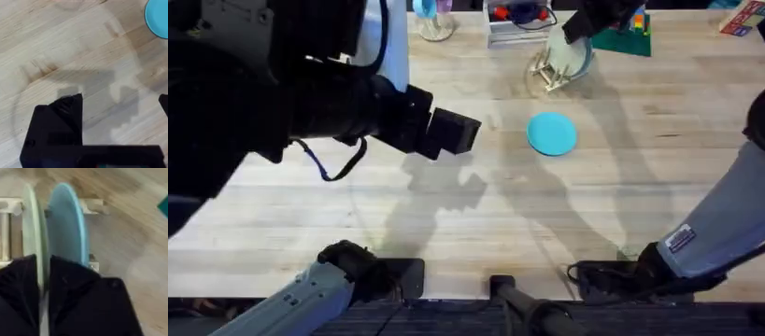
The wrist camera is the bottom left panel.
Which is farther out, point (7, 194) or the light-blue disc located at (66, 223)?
point (7, 194)
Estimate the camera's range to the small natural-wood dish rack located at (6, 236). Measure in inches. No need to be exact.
11
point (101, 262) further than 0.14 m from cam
Yes.
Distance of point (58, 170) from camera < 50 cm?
Yes.
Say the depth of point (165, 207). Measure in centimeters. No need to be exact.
33
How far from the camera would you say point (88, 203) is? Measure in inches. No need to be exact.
12
